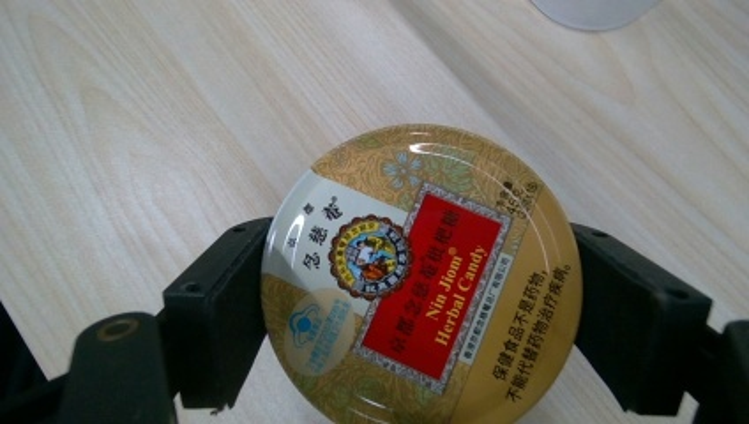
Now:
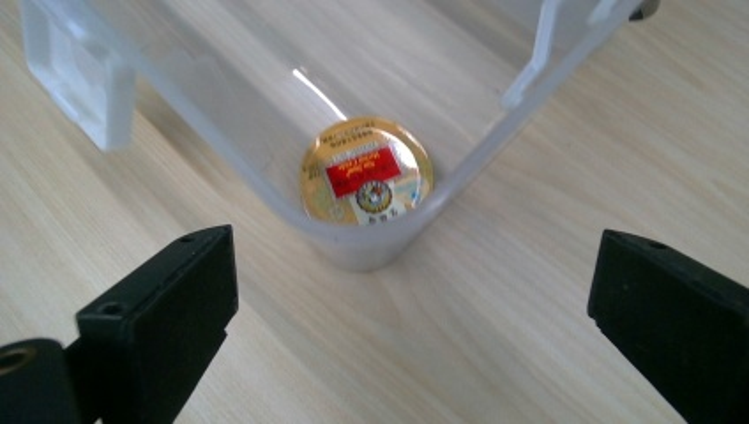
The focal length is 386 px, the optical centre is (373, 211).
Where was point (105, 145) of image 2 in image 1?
out of view
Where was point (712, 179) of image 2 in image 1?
out of view
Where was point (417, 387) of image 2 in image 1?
[653, 181]
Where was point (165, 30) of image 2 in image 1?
out of view
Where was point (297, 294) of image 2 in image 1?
[498, 49]
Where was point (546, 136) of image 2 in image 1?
out of view
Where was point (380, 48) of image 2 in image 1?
out of view
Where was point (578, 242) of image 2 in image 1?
out of view
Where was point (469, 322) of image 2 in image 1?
[729, 111]
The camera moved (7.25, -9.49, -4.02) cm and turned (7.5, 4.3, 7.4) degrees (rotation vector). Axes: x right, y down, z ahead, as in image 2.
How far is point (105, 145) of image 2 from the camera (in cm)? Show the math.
In image 1: out of view, so can't triangulate
Depth by eye ~ 17.0 cm
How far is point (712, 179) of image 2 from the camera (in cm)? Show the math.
In image 1: out of view, so can't triangulate
Depth by eye ~ 23.4 cm
